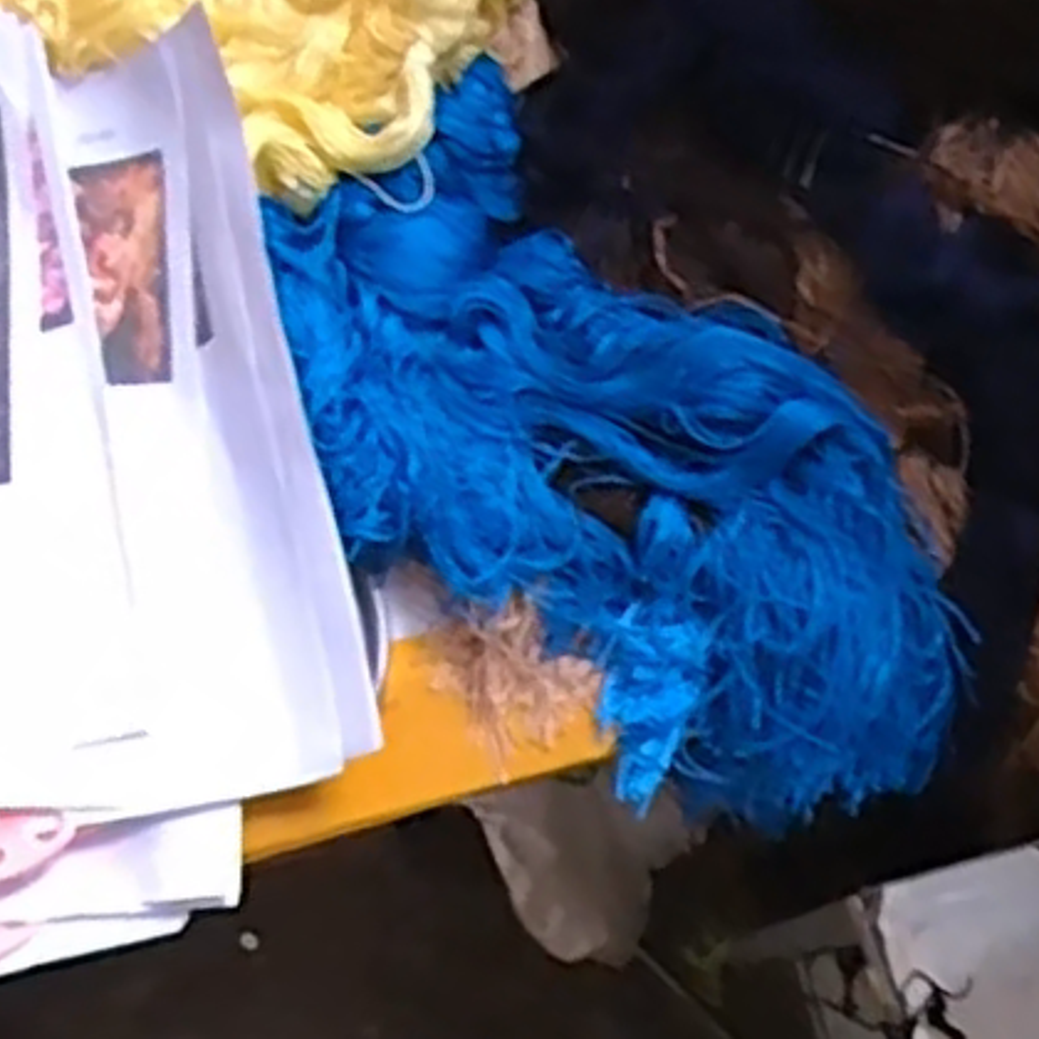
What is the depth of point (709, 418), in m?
0.512
